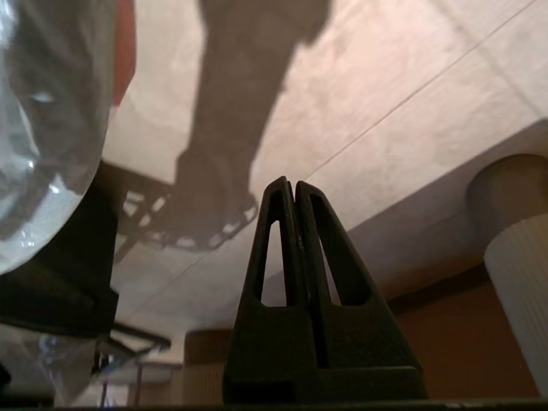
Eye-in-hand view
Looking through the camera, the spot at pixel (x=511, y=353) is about 0.763 m away.
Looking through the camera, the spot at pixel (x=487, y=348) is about 0.794 m away.
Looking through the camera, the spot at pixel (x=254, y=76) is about 0.396 m away.
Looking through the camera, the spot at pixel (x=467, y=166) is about 0.552 m away.
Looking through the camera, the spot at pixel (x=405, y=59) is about 0.390 m away.
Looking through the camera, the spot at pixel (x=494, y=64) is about 0.403 m away.
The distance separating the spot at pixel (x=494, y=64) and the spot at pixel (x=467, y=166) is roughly 0.183 m.
